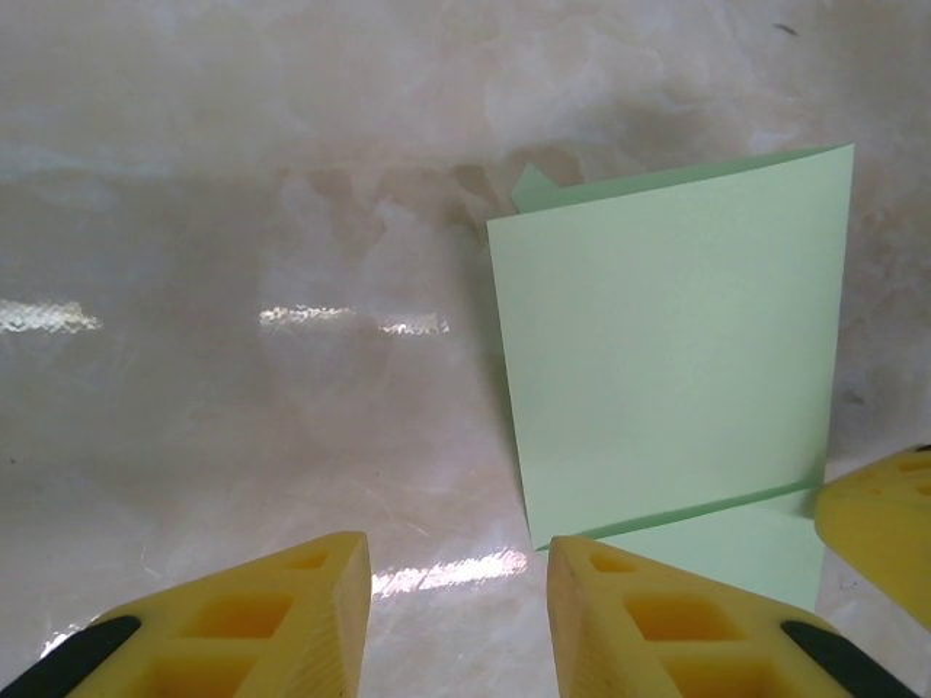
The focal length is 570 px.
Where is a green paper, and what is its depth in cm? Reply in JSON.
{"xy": [671, 298], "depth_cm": 13.6}
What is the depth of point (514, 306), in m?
0.13
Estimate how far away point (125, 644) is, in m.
0.06
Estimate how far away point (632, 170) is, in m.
0.17
